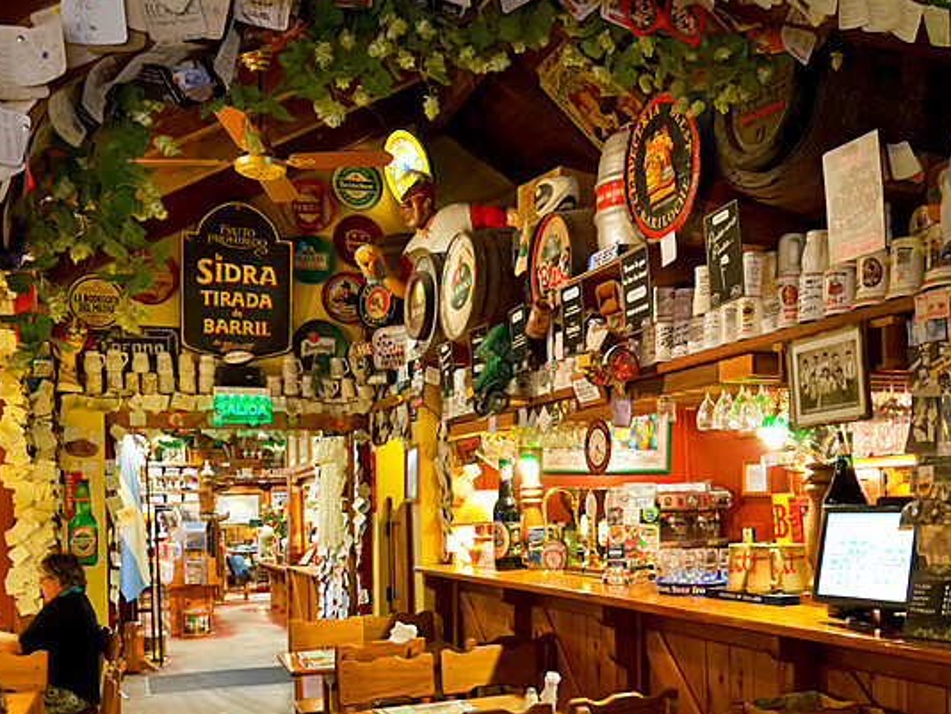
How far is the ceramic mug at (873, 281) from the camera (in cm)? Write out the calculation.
Edge pixels: (873, 252), (870, 303)
True size ≈ 16.6 cm
Apparent size = √((873 − 870)² + (303 − 252)²) = 51 px
Focal length ≈ 1010 px
Distance = focal length × true size ÷ apparent size = 1010 × 16.6 ÷ 51 = 328.7 cm
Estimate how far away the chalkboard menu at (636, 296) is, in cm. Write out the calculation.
Edge pixels: (633, 249), (639, 333)
True size ≈ 38.9 cm
Apparent size = √((639 − 633)² + (333 − 249)²) = 84 px
Distance = focal length × true size ÷ apparent size = 1010 × 38.9 ÷ 84 = 467.7 cm
